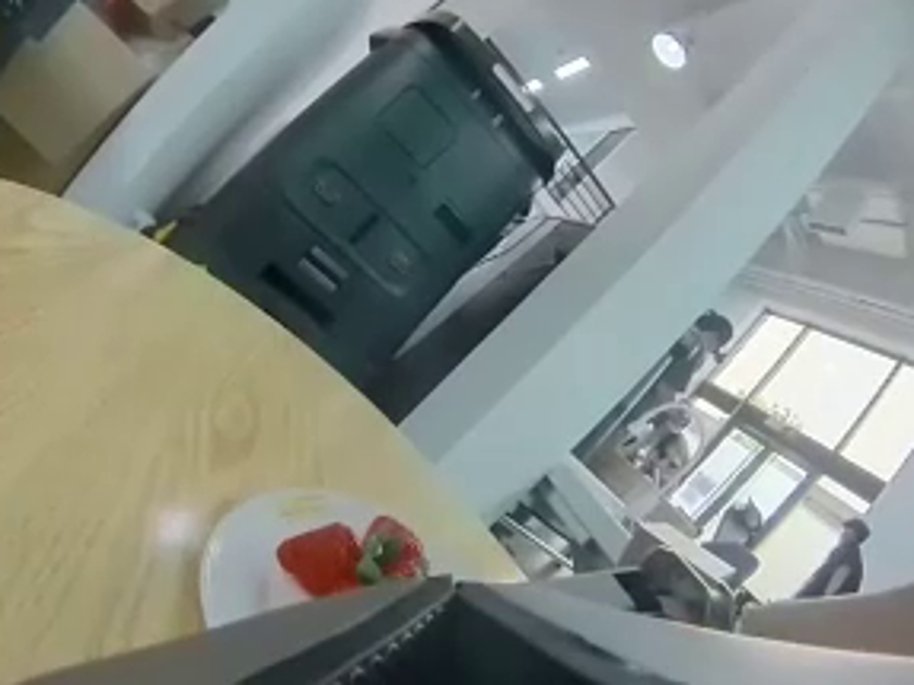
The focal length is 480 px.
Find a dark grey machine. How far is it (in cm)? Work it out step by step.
Position in the image: (399, 189)
Opposite edges: (296, 118), (471, 267)
Span in the image = sqrt((471 - 296)**2 + (267 - 118)**2) = 230 px
Actual span ~ 52.1 cm
Depth = focal length * actual span / span in the image = 480 * 52.1 / 230 = 108.7 cm
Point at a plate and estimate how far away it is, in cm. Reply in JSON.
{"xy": [243, 549], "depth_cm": 16.7}
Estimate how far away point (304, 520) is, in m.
0.201
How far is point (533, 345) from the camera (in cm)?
89.5
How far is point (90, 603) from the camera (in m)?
0.107
